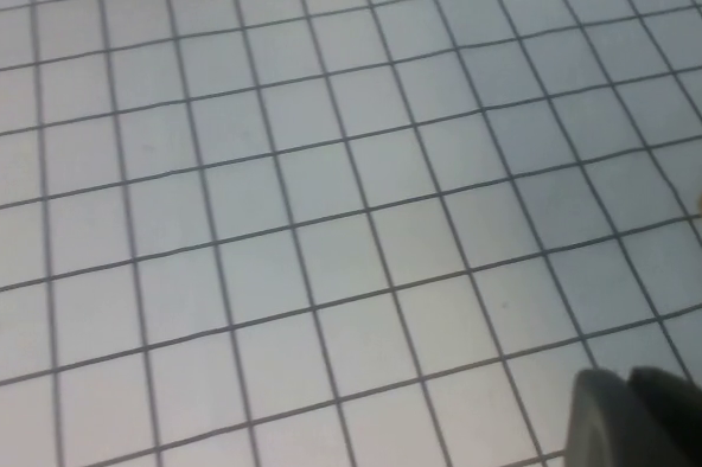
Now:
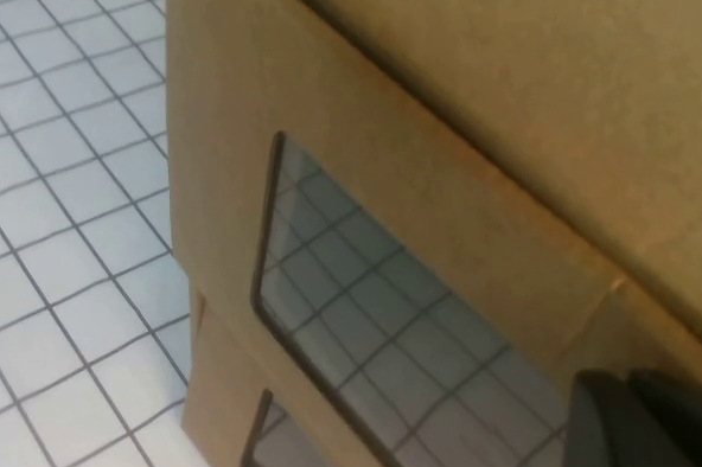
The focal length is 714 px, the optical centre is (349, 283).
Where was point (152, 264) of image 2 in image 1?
[692, 145]
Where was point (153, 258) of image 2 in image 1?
[694, 139]
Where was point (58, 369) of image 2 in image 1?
[588, 232]
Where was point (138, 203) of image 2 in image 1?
[679, 73]
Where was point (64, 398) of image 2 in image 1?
[593, 265]
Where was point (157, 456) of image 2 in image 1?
[688, 355]
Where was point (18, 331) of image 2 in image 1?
[549, 182]
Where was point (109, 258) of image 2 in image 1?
[646, 128]
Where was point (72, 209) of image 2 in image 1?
[609, 66]
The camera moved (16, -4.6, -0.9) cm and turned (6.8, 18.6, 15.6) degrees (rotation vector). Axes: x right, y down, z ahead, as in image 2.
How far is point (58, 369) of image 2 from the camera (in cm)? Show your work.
Match in image 1: (588, 232)
Lens distortion: small
Corrected for the turn = (588, 232) rotated by (-6.8, -18.6, -15.6) degrees = (340, 289)
Disparity in x = 340 − 58 = 282 px
Pixels from centre = 340 − 349 = -9 px
Depth = (focal length × move right − pixels from centre × move ahead) / disparity = (714 × 16 − (-9) × (-0.9)) / 282 = (11424 − 8.1) / 282 = 11415.9 / 282 = 40.5 cm
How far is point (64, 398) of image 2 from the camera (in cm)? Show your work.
Match in image 1: (593, 265)
Lens distortion: small
Corrected for the turn = (593, 265) rotated by (-6.8, -18.6, -15.6) degrees = (353, 317)
Disparity in x = 353 − 64 = 289 px
Pixels from centre = 353 − 349 = 4 px
Depth = (focal length × move right − pixels from centre × move ahead) / disparity = (714 × 16 − 4 × (-0.9)) / 289 = (11424 − (-3.6)) / 289 = 11427.6 / 289 = 39.5 cm
